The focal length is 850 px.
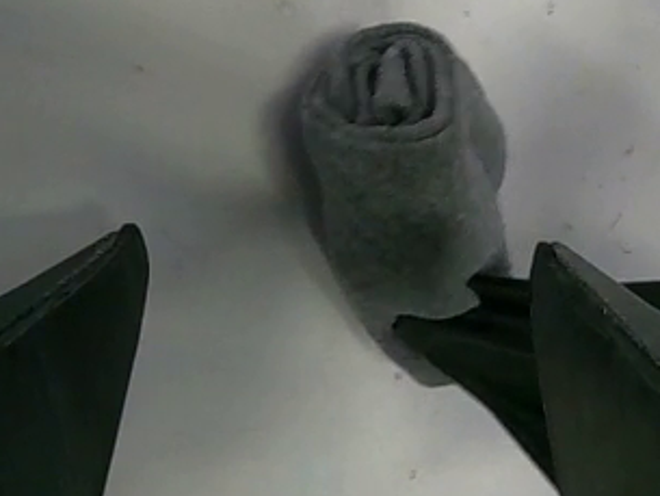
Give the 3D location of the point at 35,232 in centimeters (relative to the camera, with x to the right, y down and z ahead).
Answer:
(-5.6, -0.3, 16.6)

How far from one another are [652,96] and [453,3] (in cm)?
11.3

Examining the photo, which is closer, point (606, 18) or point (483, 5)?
point (483, 5)

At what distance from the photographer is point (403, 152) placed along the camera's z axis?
6.65 inches

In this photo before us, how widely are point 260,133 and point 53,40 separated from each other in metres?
0.052

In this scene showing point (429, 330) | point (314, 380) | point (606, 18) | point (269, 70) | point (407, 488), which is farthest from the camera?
point (407, 488)

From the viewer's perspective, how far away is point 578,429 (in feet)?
0.381

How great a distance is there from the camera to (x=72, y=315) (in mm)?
116

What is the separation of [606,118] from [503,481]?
13.8 cm

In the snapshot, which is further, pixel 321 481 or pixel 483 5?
pixel 321 481

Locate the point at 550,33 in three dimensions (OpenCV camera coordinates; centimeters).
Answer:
(6.5, -6.3, 24.1)

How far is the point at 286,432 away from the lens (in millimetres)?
234

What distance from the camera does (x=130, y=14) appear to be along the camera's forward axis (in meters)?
0.160

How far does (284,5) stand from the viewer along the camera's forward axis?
18.1 centimetres

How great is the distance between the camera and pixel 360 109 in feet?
0.568

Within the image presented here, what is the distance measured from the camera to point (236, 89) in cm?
18.2

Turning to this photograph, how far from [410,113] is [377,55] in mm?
15

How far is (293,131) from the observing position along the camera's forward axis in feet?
0.643

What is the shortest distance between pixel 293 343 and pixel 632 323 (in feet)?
0.425

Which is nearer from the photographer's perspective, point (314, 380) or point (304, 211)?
point (304, 211)

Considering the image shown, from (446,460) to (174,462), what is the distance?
0.110 m

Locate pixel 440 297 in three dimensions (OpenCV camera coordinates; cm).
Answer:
(2.6, 1.1, 19.9)

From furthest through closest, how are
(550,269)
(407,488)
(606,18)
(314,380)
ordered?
(407,488)
(606,18)
(314,380)
(550,269)
